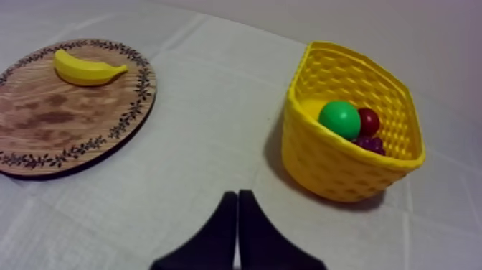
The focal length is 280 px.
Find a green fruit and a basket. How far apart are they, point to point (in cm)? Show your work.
Green fruit: pixel (338, 117), depth ≈ 36.7 cm
Basket: pixel (345, 172), depth ≈ 27.0 cm
Offset in the image plane ≈ 6.7 cm
Depth offset = 36.7 − 27.0 = 9.7 cm
Total distance = √(offset in the image plane² + depth offset²) = √(6.7² + 9.7²) = 11.8 cm
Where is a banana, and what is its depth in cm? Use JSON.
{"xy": [84, 73], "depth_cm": 34.9}
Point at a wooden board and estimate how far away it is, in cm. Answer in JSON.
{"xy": [66, 121], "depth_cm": 31.2}
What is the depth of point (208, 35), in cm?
53.5
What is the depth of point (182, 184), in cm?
29.9
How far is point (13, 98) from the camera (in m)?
0.31
